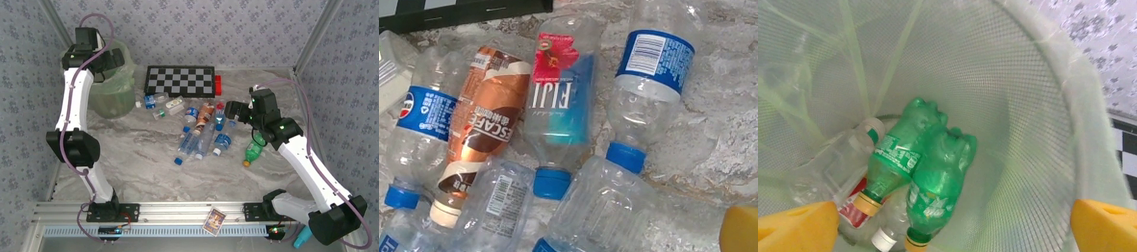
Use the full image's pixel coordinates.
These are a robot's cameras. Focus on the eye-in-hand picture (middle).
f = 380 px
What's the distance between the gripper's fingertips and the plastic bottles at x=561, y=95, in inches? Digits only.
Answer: 8.7
